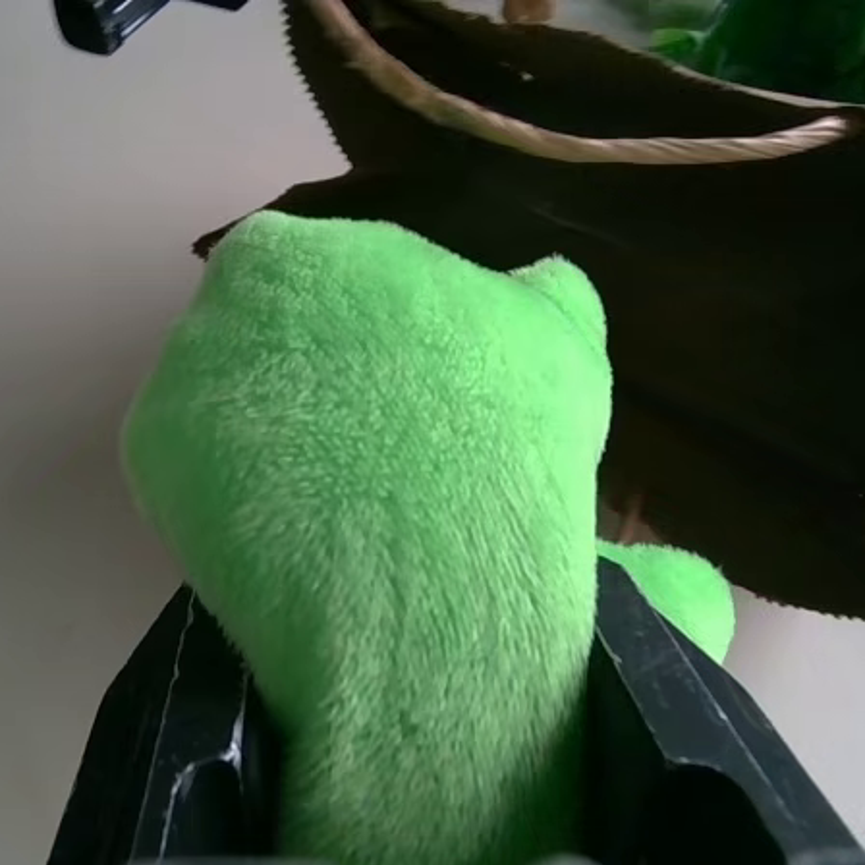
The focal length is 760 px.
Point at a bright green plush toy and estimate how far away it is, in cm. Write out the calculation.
Position in the image: (367, 423)
Opposite edges: (178, 556), (594, 585)
Size in the image = √((594 - 178)² + (585 - 556)²) = 417 px
True size ≈ 3.6 cm
Depth = focal length × true size / size in the image = 760 × 3.6 / 417 = 6.6 cm
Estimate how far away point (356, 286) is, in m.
0.071
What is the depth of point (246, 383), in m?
0.067
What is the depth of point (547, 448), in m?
0.067
